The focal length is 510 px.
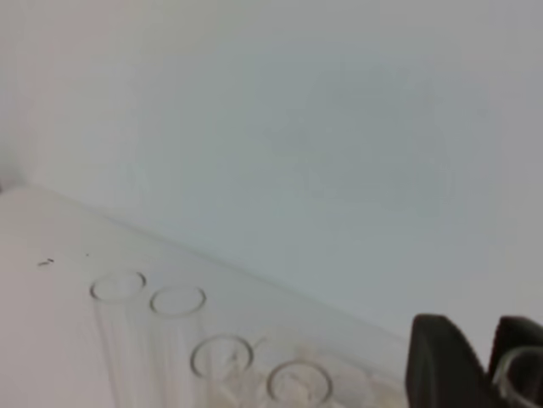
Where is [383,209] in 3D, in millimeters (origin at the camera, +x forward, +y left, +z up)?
(309, -73, 6)

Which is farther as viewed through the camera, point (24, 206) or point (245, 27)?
point (24, 206)

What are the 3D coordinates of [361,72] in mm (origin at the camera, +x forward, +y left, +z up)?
(281, -53, 79)

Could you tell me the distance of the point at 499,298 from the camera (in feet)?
0.958

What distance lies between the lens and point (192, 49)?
0.336m

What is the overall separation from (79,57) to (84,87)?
23 mm

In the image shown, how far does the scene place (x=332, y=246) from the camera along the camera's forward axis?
342mm

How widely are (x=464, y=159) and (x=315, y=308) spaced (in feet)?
0.484

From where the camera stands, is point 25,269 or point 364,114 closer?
point 364,114

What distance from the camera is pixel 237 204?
373 mm

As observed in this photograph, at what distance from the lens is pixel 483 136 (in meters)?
0.260

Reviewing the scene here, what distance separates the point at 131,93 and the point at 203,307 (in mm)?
166

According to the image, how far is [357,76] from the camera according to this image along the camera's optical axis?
28.3 cm

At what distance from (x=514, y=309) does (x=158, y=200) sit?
10.49 inches

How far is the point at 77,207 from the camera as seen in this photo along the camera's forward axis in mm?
477

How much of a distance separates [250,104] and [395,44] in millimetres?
101

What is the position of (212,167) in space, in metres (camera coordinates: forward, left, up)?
(0.371, 0.036, 0.037)

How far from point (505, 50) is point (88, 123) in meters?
0.314

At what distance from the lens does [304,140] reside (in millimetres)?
319

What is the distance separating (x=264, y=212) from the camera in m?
0.362

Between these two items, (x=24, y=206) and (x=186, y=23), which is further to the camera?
(x=24, y=206)
